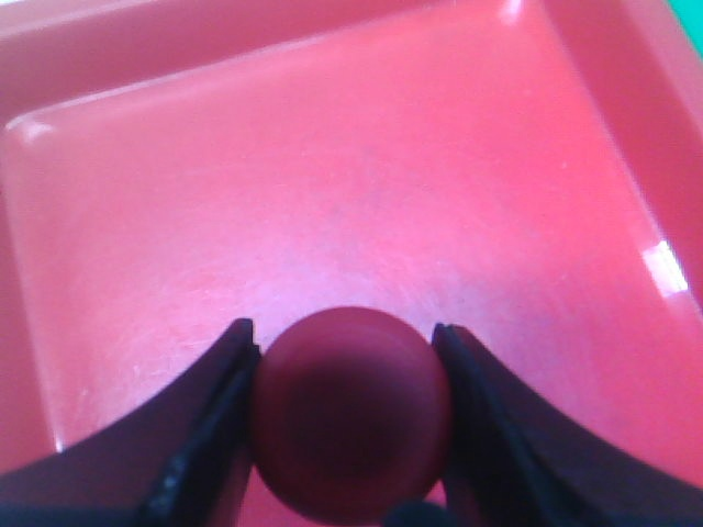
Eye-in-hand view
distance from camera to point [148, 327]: 17.9 cm
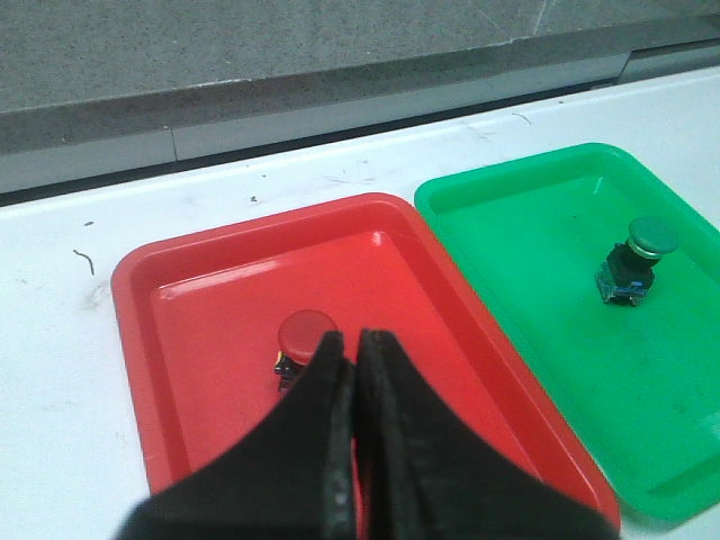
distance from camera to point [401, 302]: 46.7 cm
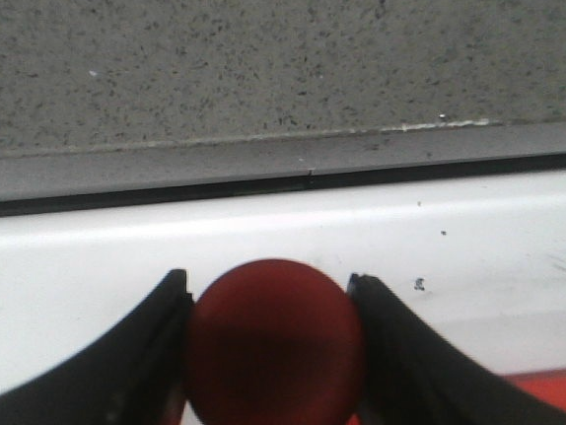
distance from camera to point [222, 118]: 20.3 cm
